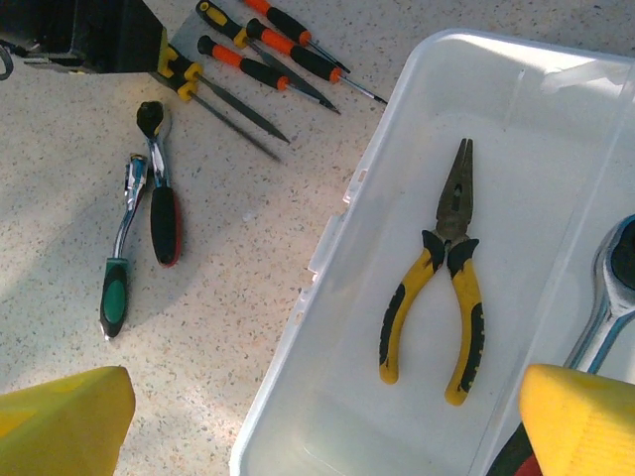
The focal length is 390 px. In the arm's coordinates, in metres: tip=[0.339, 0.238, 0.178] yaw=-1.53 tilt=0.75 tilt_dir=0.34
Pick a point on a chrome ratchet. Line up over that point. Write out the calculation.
Chrome ratchet: pixel (607, 298)
Spot straight below the gripper: (391, 359)
Offset right in the picture: about 0.090 m
Offset up in the picture: about 0.025 m
Picture right, in the arm's axes = (cos(yaw), sin(yaw)) = (cos(-1.53), sin(-1.53)) = (0.041, -0.999)
Picture up, in the arm's axes = (-sin(yaw), cos(yaw)) = (0.999, 0.041)
Move = offset right * picture right + offset up * picture up = 0.090 * (0.041, -0.999) + 0.025 * (0.999, 0.041) = (0.029, -0.089) m
Target = tip + move = (0.339, 0.238) + (0.029, -0.089) = (0.368, 0.149) m
Length of the move = sqrt(0.029^2 + (-0.089)^2) = 0.094 m
Lined up already (within 0.02 m)? 0.094 >= 0.02, so no
